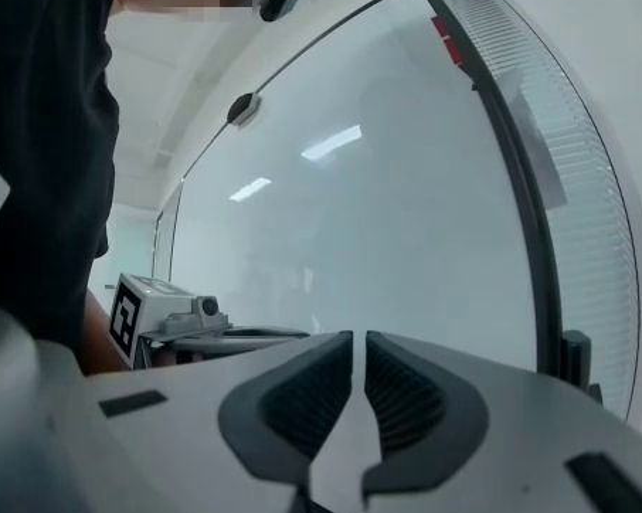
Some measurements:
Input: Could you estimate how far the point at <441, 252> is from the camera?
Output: Estimated at 17.7 centimeters.
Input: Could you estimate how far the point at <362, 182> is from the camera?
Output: Estimated at 24.2 centimeters.
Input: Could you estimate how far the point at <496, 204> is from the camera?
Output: Estimated at 14.2 centimeters.
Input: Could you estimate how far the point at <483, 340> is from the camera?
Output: Estimated at 14.7 centimeters.
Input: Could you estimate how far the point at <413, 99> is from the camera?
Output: Estimated at 19.7 centimeters.
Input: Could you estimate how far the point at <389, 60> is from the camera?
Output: Estimated at 22.0 centimeters.
